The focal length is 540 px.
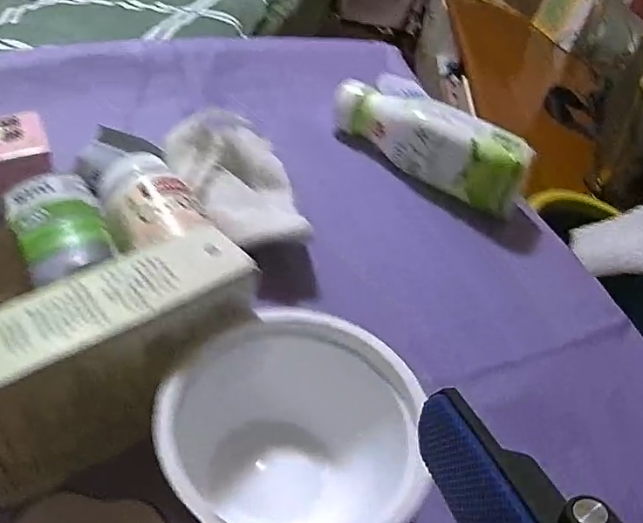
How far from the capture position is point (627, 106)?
0.760 meters

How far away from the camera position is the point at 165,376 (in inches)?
7.29

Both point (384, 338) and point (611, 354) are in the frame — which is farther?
point (611, 354)

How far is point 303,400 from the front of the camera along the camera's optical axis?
216mm

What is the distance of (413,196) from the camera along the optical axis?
372 millimetres

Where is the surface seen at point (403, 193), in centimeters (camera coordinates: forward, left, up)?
(37.1, -5.8, 4.7)

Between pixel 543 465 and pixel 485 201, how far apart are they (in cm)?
18.3

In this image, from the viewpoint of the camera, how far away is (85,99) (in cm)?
36.3

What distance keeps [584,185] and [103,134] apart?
80.1cm

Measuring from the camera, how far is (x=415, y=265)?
321 millimetres

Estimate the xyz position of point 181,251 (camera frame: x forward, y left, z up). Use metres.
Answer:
(0.185, 0.049, 0.004)

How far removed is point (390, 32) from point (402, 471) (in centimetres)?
293.9

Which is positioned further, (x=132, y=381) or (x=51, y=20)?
(x=51, y=20)

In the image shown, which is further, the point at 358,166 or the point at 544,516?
the point at 358,166

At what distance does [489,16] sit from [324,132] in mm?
1437

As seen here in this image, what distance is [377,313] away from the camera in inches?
11.25

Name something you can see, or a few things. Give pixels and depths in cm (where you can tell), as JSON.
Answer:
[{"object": "beige carton", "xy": [94, 314], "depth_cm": 15.7}, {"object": "green-and-white bottle", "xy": [436, 148], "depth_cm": 36.0}, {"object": "crumpled tissue", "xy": [244, 175]}, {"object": "white bowl", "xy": [292, 436], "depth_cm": 22.0}]

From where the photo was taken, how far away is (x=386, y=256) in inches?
12.62
